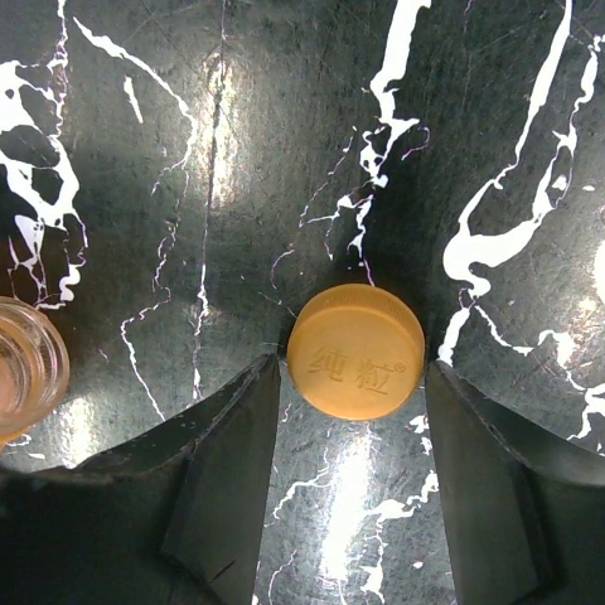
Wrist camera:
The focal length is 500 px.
(1) Is the bottle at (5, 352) farther than 0.3 meters from the gripper's fingertips by straight-line distance? Format: JSON
Solution: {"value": false}
(2) From the camera's view, to reach the bottle, which way must the orange cap at (356, 347) travel horizontally? Format: JSON
Solution: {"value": "left"}
